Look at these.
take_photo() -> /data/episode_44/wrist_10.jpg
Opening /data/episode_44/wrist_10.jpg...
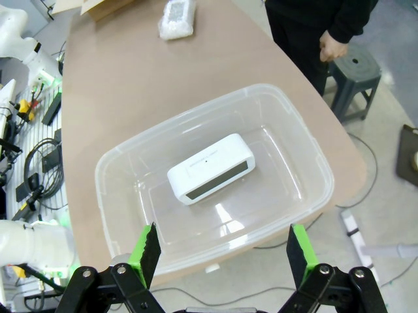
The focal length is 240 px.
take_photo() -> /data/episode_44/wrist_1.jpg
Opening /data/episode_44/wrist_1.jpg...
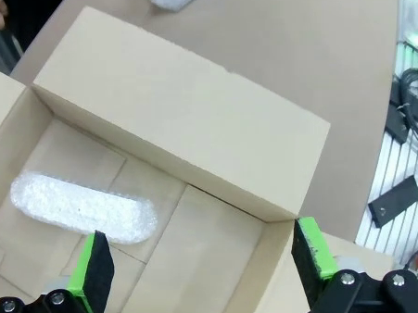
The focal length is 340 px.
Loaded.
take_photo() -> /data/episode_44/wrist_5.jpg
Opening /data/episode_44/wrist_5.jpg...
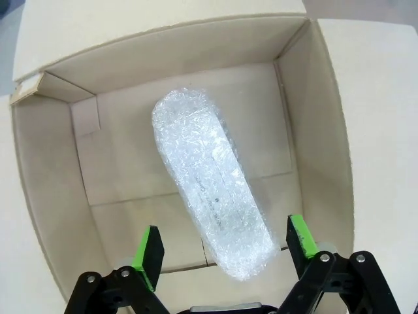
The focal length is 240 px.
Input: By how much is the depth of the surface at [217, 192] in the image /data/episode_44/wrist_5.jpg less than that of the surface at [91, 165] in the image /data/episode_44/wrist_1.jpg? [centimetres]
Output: 26.1 cm
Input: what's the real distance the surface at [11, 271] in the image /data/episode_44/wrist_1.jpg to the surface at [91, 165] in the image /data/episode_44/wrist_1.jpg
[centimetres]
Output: 19.1 cm
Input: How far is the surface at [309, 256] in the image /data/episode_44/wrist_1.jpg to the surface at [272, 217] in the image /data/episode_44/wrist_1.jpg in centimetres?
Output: 31.2 cm
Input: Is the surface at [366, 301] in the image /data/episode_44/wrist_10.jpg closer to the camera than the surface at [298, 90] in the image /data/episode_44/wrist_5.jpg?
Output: Yes
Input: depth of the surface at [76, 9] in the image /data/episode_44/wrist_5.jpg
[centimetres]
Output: 13.7 cm
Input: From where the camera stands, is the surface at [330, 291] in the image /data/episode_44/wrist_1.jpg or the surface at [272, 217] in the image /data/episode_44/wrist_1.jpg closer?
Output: The surface at [330, 291] in the image /data/episode_44/wrist_1.jpg
